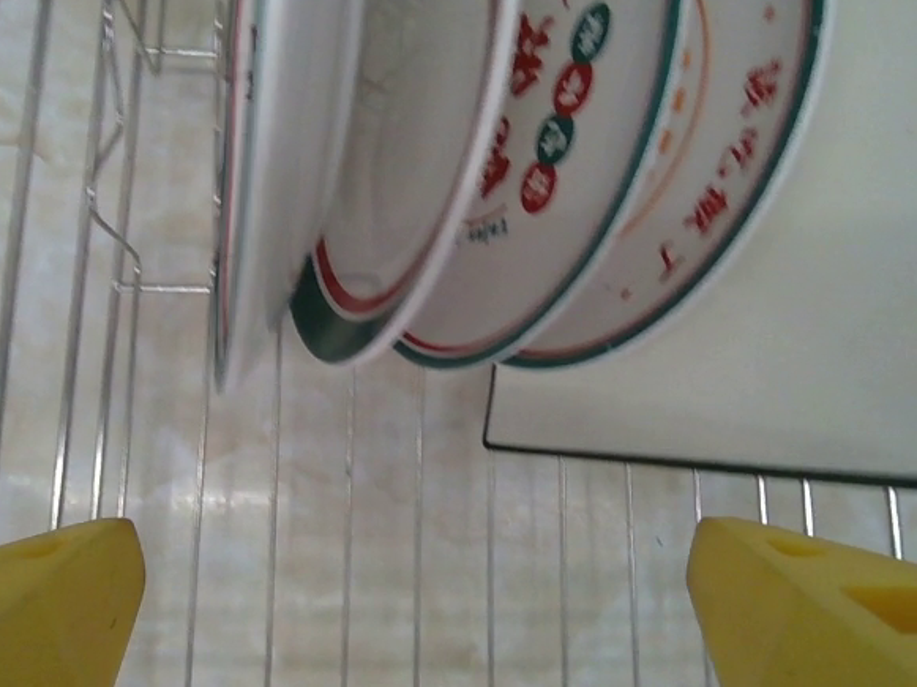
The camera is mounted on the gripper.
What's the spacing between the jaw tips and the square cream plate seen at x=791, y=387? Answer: Roughly 11.5 cm
